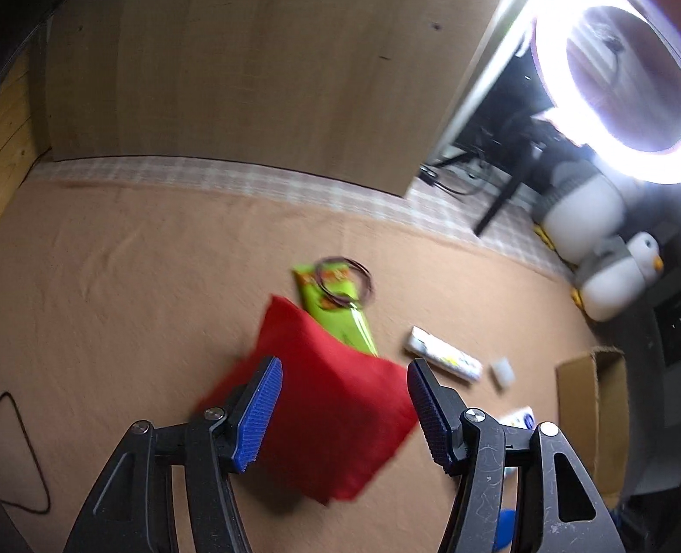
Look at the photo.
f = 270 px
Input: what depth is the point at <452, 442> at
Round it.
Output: Somewhere near 6 cm.
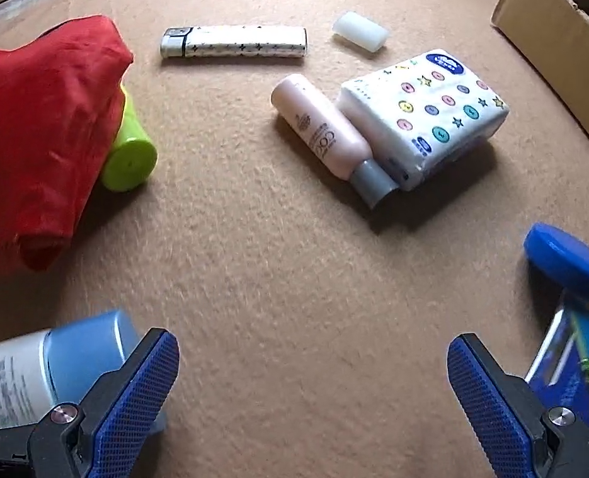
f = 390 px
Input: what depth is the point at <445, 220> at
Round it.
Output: Somewhere near 17 cm.
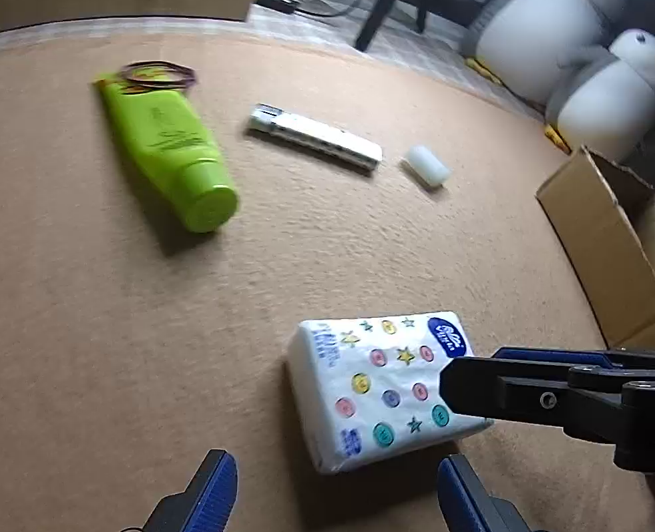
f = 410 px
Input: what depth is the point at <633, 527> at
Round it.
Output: Somewhere near 17 cm.
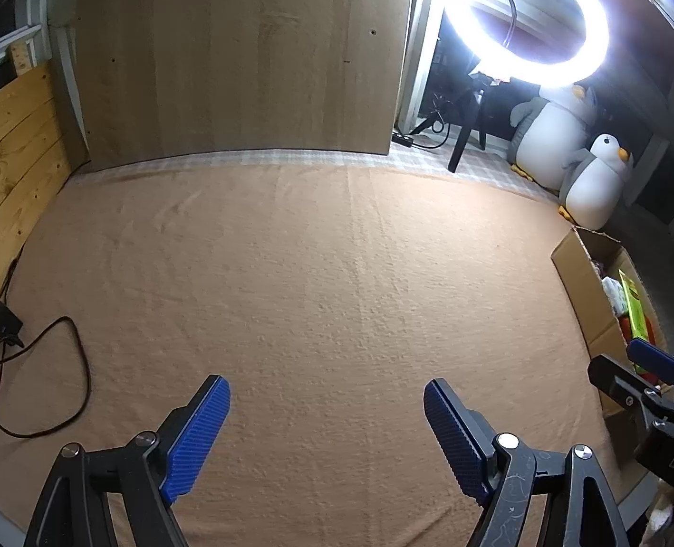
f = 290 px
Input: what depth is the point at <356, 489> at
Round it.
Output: Somewhere near 17 cm.
